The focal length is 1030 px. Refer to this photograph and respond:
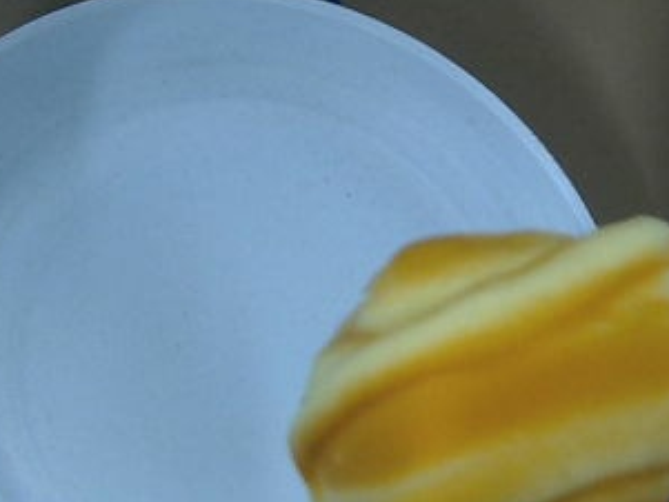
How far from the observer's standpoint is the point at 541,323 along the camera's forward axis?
0.120 metres

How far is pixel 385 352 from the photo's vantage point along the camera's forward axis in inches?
4.91

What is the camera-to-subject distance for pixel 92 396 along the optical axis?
11.11 inches

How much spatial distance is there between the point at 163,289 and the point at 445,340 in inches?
6.42

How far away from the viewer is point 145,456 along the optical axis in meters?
0.284

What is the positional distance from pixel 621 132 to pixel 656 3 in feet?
0.108

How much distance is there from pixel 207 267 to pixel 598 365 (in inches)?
6.57

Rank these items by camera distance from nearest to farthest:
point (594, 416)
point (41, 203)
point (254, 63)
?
1. point (594, 416)
2. point (254, 63)
3. point (41, 203)

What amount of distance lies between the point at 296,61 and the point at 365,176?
0.034 metres

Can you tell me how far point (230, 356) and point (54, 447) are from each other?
53 millimetres

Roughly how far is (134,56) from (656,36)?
128mm

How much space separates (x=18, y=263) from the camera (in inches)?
10.91

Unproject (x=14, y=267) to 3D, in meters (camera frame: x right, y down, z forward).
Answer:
(-0.082, 0.004, 0.278)

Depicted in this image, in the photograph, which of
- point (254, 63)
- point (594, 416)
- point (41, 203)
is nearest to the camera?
point (594, 416)

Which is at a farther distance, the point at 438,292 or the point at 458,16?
the point at 458,16

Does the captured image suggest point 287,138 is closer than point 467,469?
No

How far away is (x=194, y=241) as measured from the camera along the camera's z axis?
27.0 cm

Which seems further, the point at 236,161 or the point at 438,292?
the point at 236,161

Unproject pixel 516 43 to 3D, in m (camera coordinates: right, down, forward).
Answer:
(0.045, -0.052, 0.252)

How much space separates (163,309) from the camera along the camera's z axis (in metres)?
0.275

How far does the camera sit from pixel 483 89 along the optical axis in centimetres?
22.9

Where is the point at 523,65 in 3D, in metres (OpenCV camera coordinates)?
(0.047, -0.046, 0.253)

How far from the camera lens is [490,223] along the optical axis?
0.254 metres
